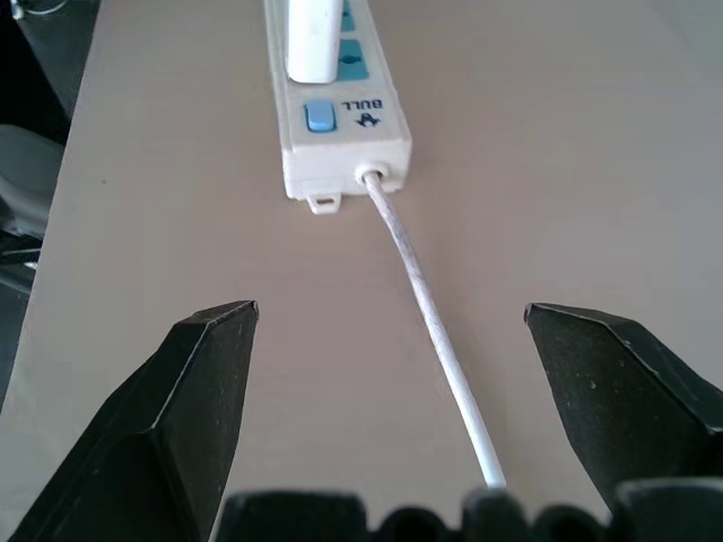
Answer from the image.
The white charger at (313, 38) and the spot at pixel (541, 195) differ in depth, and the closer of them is the white charger at (313, 38).
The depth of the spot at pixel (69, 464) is 5.5 cm.
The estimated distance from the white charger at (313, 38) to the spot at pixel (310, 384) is 14.3 cm.
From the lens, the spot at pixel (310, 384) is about 17.4 cm away.
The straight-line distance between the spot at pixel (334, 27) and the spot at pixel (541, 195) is 13.4 cm.
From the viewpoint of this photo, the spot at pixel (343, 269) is 20.2 cm away.
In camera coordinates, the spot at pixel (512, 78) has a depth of 28.6 cm.
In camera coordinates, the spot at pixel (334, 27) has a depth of 18.6 cm.
